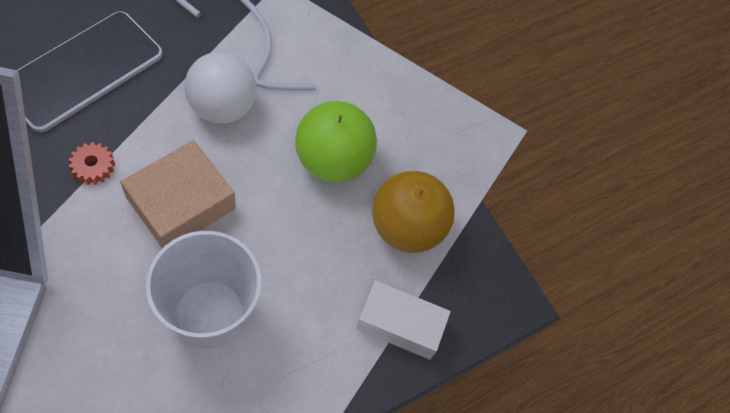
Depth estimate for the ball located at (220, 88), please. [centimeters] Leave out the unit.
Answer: 69.0
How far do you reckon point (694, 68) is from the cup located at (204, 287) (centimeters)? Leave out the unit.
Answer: 167.2
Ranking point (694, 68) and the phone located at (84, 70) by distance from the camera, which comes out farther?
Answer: point (694, 68)
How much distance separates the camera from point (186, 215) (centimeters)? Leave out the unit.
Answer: 66.1
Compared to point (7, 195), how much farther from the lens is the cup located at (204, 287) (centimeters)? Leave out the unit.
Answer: 8.7
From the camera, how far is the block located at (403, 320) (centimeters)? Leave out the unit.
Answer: 65.0
